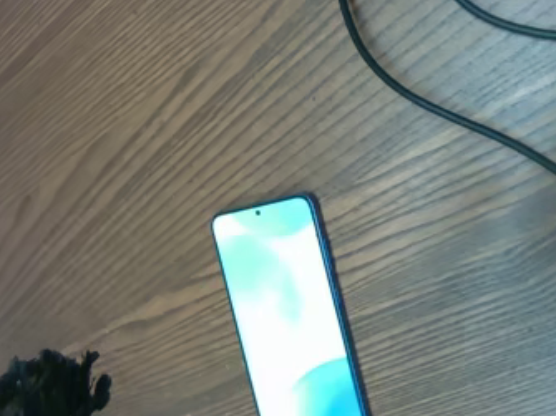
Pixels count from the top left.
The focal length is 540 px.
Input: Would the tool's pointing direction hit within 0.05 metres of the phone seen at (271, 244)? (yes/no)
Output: No
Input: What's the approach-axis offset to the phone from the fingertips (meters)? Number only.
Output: 0.218
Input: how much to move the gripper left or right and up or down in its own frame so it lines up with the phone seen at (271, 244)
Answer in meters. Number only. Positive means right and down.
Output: [-0.052, 0.101]
